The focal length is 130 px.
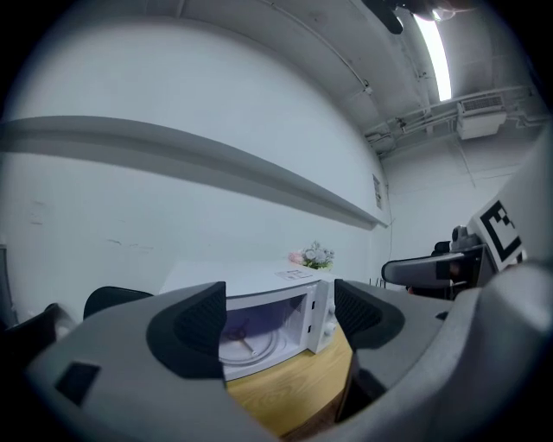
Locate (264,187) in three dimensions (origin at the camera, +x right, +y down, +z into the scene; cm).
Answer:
(-8.5, -20.0, 79.4)

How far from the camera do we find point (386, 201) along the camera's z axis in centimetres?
209.5

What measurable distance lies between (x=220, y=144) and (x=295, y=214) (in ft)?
2.068

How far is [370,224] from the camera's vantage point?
1.801m

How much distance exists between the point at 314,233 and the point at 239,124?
89.4cm

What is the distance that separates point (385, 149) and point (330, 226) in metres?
2.515

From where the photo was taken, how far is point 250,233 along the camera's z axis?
2.337ft

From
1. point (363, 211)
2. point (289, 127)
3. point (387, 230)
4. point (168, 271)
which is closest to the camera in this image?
point (168, 271)

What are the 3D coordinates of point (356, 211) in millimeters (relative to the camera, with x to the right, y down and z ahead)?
(877, -99, 1342)

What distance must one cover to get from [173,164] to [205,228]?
359 mm

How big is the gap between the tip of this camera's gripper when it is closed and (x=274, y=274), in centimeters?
25.1

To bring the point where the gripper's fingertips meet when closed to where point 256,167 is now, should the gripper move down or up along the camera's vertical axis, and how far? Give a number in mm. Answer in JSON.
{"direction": "up", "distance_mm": 350}

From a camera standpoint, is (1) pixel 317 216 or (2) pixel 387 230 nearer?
(1) pixel 317 216

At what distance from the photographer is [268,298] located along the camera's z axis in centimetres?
23.7

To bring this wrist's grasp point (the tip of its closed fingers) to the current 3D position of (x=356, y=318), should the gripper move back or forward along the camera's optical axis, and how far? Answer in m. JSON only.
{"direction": "back", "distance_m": 0.053}

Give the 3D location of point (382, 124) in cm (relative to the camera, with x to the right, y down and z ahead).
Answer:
(172.5, -158.6, 153.1)

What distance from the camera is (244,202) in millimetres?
714

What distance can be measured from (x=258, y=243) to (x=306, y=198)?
0.519 meters

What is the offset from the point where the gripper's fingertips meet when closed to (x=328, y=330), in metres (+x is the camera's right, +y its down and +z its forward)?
(0.133, 0.257, 0.178)

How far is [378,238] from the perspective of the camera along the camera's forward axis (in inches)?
74.09

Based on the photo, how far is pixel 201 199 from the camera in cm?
58.4

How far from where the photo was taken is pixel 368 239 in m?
1.716

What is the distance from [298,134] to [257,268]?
2.891 feet

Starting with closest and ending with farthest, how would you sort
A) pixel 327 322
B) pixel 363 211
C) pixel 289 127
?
1. pixel 327 322
2. pixel 289 127
3. pixel 363 211

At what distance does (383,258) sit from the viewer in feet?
6.332

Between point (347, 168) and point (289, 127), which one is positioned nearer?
point (289, 127)

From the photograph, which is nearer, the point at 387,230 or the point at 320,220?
the point at 320,220
